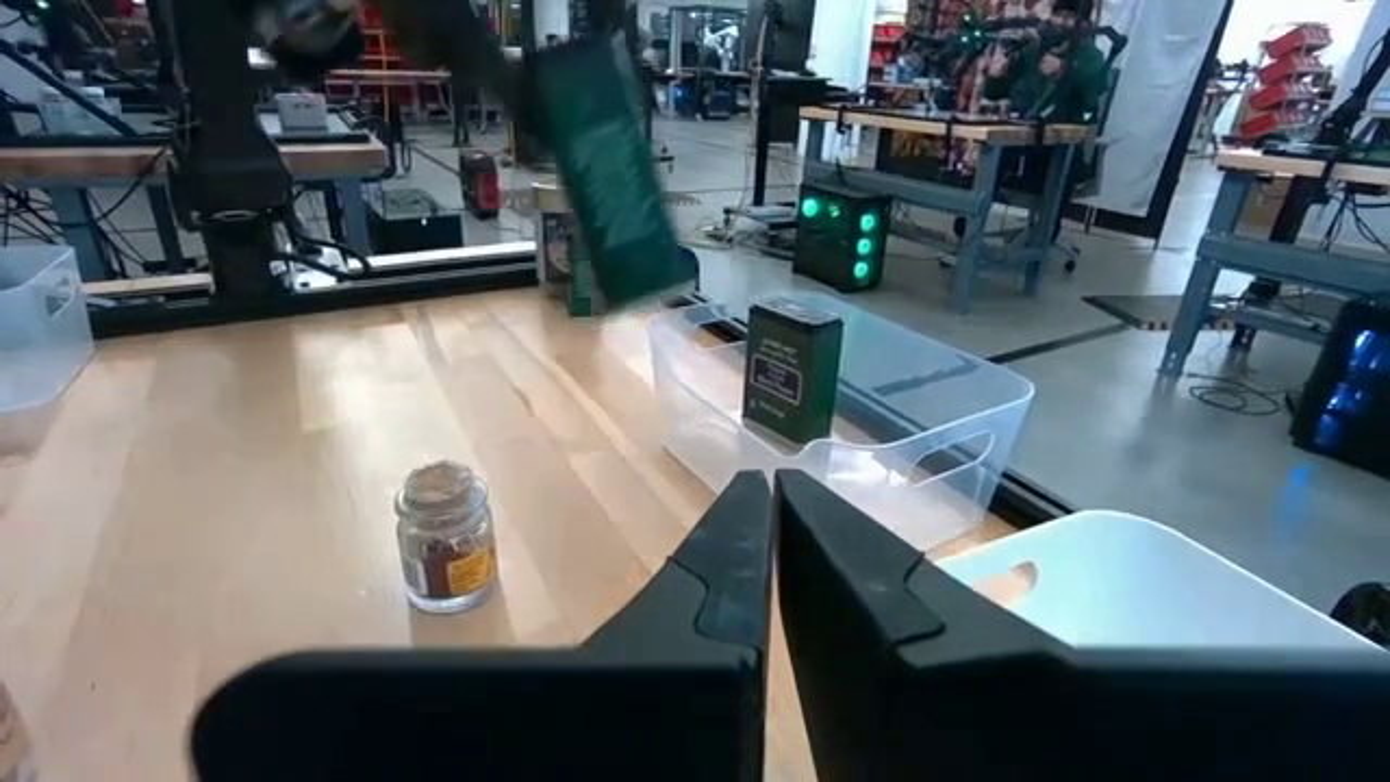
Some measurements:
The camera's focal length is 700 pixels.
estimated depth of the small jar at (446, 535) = 12 in.
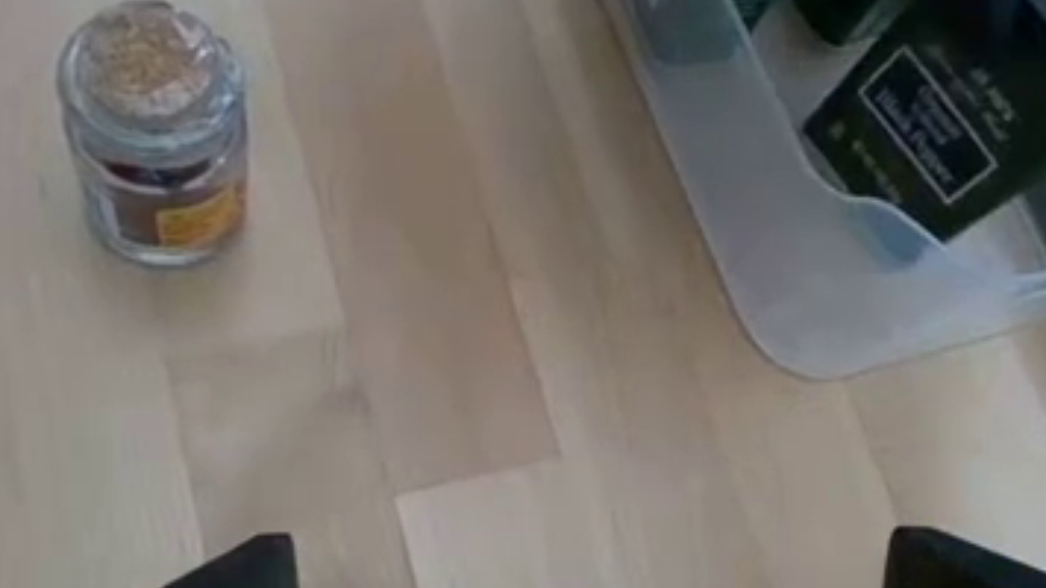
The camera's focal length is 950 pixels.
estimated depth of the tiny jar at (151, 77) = 8 in.
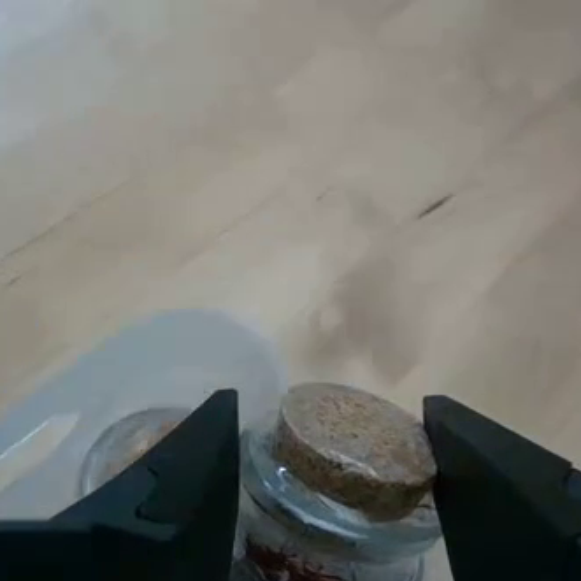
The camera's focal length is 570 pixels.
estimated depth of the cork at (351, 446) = 4 in.
